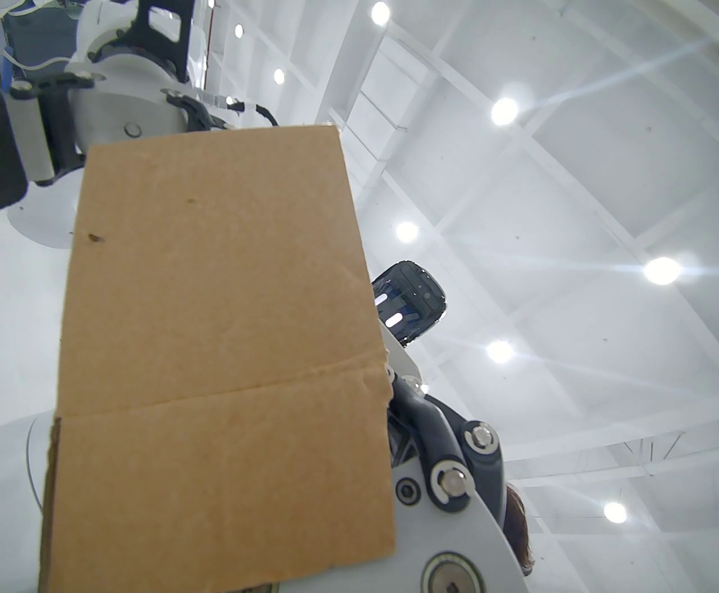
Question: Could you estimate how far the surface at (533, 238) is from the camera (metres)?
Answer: That's 4.088 m.

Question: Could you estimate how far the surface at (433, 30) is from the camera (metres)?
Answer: That's 3.891 m.

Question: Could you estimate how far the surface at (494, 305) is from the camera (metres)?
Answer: That's 4.613 m.

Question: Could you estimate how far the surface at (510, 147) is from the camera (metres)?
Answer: That's 3.869 m.

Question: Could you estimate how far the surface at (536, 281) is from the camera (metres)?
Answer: That's 4.225 m.

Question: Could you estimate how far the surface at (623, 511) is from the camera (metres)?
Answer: That's 3.960 m.

